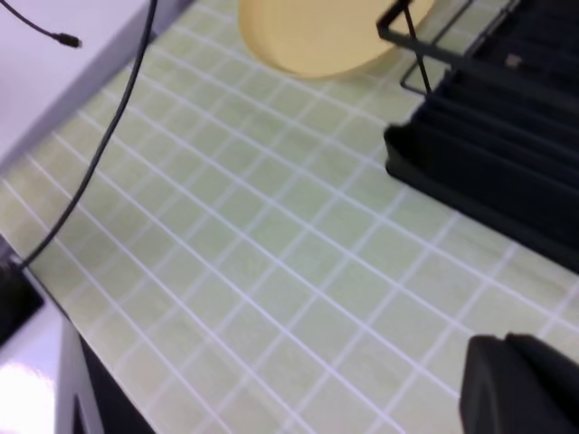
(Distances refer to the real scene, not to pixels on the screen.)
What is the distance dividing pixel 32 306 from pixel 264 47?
342 mm

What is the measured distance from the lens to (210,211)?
50.8cm

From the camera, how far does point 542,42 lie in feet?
1.534

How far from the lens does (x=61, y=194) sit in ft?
1.953

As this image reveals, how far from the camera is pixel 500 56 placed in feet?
1.564

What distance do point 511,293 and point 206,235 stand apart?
0.839 feet

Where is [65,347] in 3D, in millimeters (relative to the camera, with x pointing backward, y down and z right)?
(-487, 101, -188)

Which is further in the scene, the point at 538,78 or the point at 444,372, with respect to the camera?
the point at 538,78

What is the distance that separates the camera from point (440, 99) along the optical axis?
1.530 ft

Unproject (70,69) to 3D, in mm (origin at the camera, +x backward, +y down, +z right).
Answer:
(-714, -211, -270)

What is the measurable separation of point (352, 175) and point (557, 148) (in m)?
0.157

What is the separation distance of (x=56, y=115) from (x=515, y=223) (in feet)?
1.844

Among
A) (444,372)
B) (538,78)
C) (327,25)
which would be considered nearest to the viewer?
(444,372)

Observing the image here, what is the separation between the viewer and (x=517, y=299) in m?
0.375

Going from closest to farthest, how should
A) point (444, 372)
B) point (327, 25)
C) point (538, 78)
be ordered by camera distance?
point (444, 372), point (538, 78), point (327, 25)

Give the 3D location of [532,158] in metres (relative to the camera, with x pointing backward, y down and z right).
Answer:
(-0.417, -0.056, 0.189)

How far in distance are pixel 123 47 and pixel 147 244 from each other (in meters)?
0.340

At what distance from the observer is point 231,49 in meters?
0.615

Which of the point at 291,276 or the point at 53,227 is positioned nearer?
the point at 291,276

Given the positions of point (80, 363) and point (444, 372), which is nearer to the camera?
point (444, 372)

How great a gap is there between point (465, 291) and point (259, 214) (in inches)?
7.35

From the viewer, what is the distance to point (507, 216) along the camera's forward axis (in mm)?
396

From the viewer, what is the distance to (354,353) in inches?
15.56
